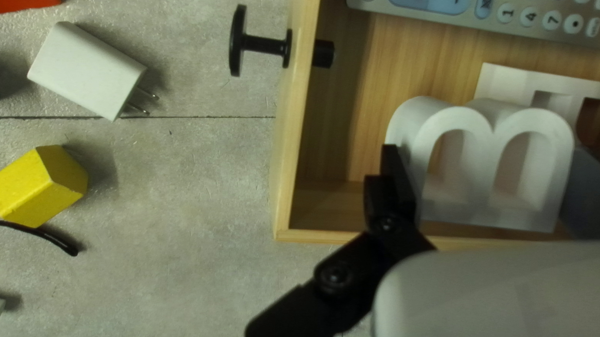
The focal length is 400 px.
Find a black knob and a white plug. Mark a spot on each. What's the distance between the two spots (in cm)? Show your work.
Black knob: pixel (243, 42), depth ~ 16.2 cm
White plug: pixel (80, 68), depth ~ 23.8 cm
Gap across the image ~ 11.4 cm
Depth gap = 23.8 - 16.2 = 7.6 cm
Straight-line distance = sqrt(gap across the image**2 + depth gap**2) = sqrt(11.4**2 + 7.6**2) = 13.7 cm
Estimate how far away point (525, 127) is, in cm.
14.9
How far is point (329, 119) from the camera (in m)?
0.22
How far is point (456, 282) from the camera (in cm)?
7.4
